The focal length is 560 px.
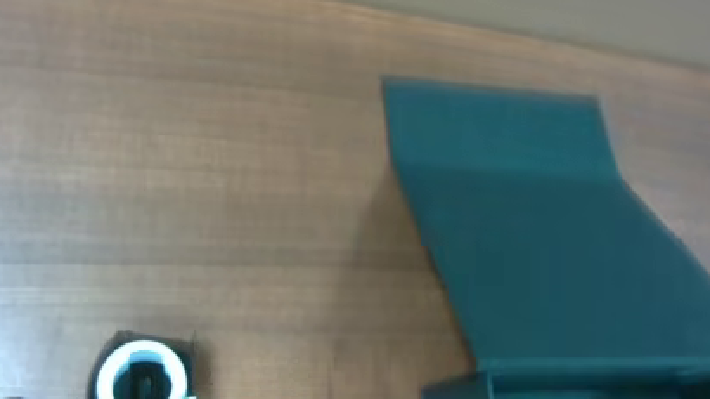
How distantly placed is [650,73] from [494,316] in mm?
358

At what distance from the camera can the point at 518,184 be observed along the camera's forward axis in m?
0.437

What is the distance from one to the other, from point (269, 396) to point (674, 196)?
37.7 centimetres

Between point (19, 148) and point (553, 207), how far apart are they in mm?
370

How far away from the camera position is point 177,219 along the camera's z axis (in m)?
0.358

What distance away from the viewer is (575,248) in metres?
0.385

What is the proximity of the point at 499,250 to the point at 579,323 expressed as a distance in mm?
64

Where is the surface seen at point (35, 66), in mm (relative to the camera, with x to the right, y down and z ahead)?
(-221, -92, 375)

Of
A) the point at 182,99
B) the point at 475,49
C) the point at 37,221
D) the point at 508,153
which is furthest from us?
the point at 475,49

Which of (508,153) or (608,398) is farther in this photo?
(508,153)

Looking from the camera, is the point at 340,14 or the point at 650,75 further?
the point at 650,75

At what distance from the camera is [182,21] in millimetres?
426

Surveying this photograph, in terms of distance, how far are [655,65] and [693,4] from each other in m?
0.063

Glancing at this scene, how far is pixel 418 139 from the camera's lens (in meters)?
0.440

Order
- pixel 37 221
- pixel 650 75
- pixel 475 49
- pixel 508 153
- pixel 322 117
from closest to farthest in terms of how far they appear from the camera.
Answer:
pixel 37 221
pixel 322 117
pixel 508 153
pixel 475 49
pixel 650 75

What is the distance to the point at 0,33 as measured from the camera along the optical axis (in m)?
0.379

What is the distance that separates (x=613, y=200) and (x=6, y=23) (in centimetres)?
46.8

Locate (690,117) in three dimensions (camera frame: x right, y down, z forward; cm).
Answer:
(30.5, -7.4, 54.0)

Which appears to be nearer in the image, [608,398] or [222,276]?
[222,276]

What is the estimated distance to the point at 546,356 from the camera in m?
0.299

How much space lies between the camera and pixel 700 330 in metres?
0.347

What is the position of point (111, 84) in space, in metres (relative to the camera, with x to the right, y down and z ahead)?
(-0.172, -0.081, 0.386)

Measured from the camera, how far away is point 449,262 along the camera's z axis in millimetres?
342
